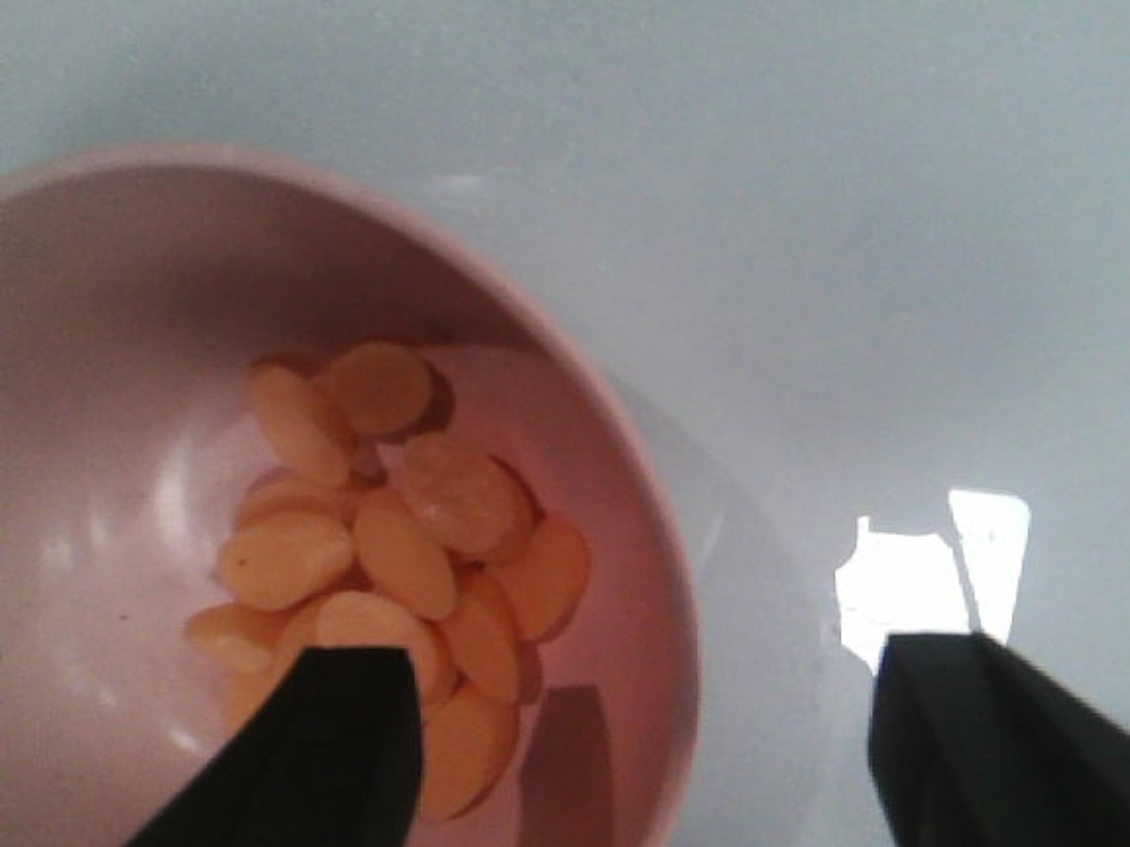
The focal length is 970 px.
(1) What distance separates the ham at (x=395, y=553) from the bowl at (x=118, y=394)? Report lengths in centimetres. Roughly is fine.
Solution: My estimate is 5 centimetres.
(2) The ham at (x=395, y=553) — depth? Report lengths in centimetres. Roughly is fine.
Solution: About 18 centimetres from the camera.
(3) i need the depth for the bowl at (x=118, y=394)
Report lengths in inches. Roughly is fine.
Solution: About 7 inches.
